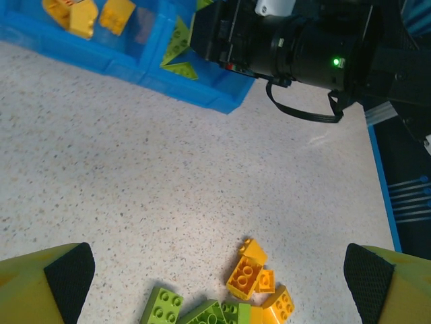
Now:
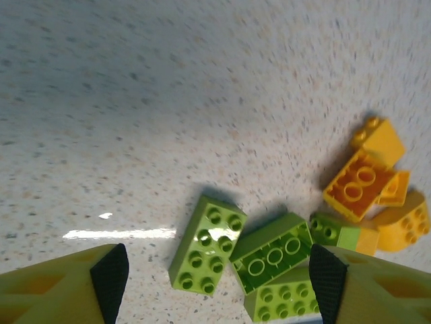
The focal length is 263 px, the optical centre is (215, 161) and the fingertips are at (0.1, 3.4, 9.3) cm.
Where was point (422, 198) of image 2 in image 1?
[284, 287]
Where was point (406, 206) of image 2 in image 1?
[276, 293]
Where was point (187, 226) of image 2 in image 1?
[144, 310]
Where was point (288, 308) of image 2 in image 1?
out of view
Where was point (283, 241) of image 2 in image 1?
[206, 316]
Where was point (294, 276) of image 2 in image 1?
out of view
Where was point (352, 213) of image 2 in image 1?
[243, 293]
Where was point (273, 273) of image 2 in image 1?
out of view
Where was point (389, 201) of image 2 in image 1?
[266, 291]
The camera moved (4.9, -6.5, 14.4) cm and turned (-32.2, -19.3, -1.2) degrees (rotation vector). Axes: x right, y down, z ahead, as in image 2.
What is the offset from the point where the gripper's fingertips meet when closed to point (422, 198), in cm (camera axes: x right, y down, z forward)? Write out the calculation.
In image 1: (284, 287)
Lens distortion: small
Corrected for the turn = (284, 287) rotated by (32.2, 19.3, 1.2) degrees = (379, 138)
Shift in y = 138 - 198 = -60 px
Pixels from centre = 138 - 161 = -23 px
Depth = (focal length * move down - pixels from centre * move ahead) / shift = (263 * (-6.5) - (-23) * 14.4) / (-60) = (-1709.5 - (-331.2)) / (-60) = -1378.3 / (-60) = 23.0 cm
Right of the camera ≈ 18.4 cm
Down from the camera ≈ 3.3 cm
From the fingertips = (right, down, depth) - fingertips = (18.4, 3.3, 23.0) - (0.1, 3.4, 9.3) = (18.3, -0.1, 13.7) cm
Between the fingers? no
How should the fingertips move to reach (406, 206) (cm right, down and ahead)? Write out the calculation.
In image 1: (276, 293)
Lens distortion: small
Corrected for the turn = (276, 293) rotated by (32.2, 19.3, 1.2) degrees = (368, 143)
Shift in y = 143 - 206 = -63 px
Pixels from centre = 143 - 161 = -18 px
Depth = (focal length * move down - pixels from centre * move ahead) / shift = (263 * (-6.5) - (-18) * 14.4) / (-63) = (-1709.5 - (-259.2)) / (-63) = -1450.3 / (-63) = 23.0 cm
Right of the camera ≈ 16.9 cm
Down from the camera ≈ 3.9 cm
From the fingertips = (right, down, depth) - fingertips = (16.9, 3.9, 23.0) - (0.1, 3.4, 9.3) = (16.8, 0.5, 13.7) cm
Between the fingers? no
